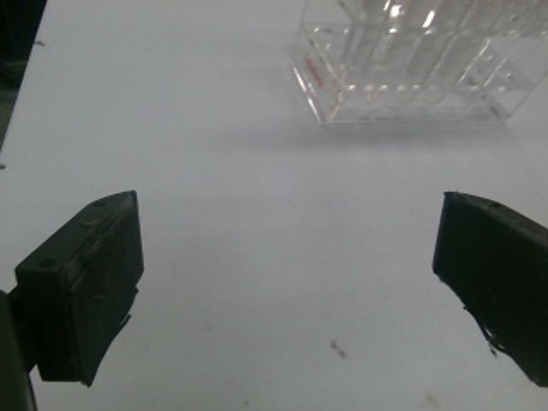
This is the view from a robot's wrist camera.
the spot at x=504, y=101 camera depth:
28 cm
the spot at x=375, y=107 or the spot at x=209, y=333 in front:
the spot at x=209, y=333
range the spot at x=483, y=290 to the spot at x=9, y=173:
21 cm
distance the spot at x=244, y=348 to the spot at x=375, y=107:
19 cm
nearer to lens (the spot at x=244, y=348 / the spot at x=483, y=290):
the spot at x=483, y=290
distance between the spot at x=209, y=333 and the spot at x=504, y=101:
26 cm
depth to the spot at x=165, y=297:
16 cm
